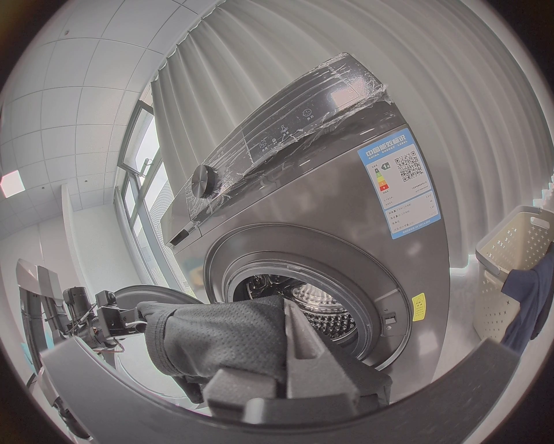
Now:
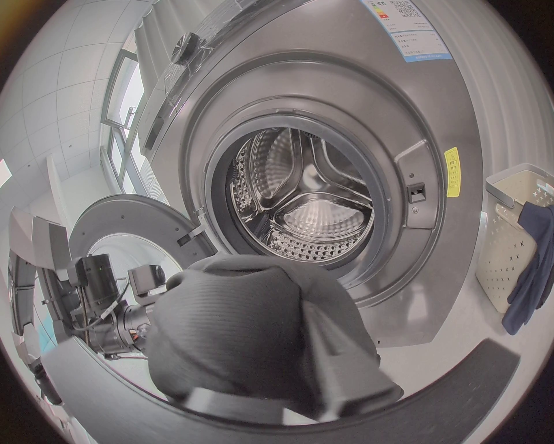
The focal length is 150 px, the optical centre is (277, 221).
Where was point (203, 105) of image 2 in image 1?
[224, 239]
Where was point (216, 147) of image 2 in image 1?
[237, 273]
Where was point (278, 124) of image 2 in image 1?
[286, 274]
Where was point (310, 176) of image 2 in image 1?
hidden
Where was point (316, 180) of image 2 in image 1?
hidden
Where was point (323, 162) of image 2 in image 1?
hidden
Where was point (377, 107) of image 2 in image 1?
[361, 271]
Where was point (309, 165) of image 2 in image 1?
hidden
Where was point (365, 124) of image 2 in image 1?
[351, 280]
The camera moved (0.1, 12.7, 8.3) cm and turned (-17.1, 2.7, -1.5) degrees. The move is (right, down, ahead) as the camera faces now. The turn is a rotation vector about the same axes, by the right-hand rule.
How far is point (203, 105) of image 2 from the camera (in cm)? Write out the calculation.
In image 1: (224, 239)
Lens distortion: too large to triangulate
Estimated depth ≈ 17.9 cm
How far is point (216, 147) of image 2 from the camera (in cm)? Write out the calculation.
In image 1: (237, 273)
Lens distortion: too large to triangulate
Estimated depth ≈ 20.6 cm
